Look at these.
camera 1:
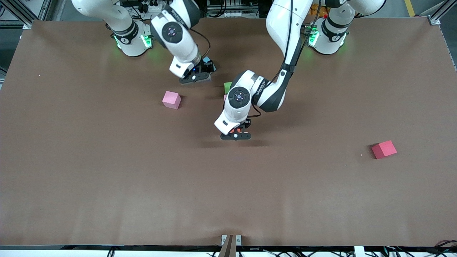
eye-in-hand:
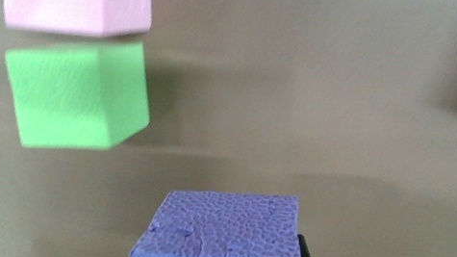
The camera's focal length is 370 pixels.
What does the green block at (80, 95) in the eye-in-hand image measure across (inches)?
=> The green block at (80, 95) in the eye-in-hand image: about 3.2 in.
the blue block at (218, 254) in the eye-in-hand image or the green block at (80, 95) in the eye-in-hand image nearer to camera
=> The nearer one is the blue block.
